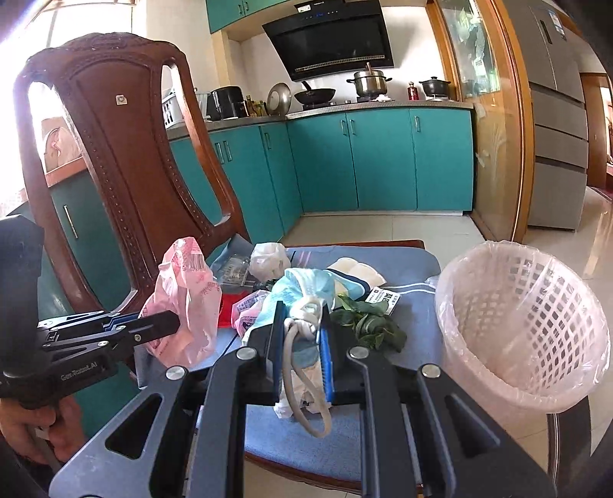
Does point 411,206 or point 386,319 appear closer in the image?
point 386,319

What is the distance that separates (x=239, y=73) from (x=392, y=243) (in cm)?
207.5

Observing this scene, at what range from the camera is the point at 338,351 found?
7.8 cm

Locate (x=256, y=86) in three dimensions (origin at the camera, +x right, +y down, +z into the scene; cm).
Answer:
(-42.7, -148.6, 175.1)

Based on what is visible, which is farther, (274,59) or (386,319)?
(274,59)

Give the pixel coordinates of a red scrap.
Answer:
[227, 305]

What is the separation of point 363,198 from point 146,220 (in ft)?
4.773

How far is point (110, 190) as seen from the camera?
256 millimetres

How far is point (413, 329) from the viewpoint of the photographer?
25.2 cm

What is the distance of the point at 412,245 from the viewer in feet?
1.410

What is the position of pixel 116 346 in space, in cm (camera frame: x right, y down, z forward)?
(-11.1, 5.8, 9.7)

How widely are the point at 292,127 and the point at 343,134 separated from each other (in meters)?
0.351

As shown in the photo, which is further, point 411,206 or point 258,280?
point 411,206

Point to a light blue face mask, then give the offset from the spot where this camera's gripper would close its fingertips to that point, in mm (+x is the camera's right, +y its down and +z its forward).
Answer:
(307, 284), offset (1, -17, 1)

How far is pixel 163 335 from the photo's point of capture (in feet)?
0.455

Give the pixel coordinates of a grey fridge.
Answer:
(556,115)

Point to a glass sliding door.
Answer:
(487, 134)

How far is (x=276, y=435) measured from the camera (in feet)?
0.562

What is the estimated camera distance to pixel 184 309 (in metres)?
0.156

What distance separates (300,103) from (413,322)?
1.808 meters

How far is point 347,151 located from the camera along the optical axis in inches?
56.57

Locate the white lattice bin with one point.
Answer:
(517, 318)
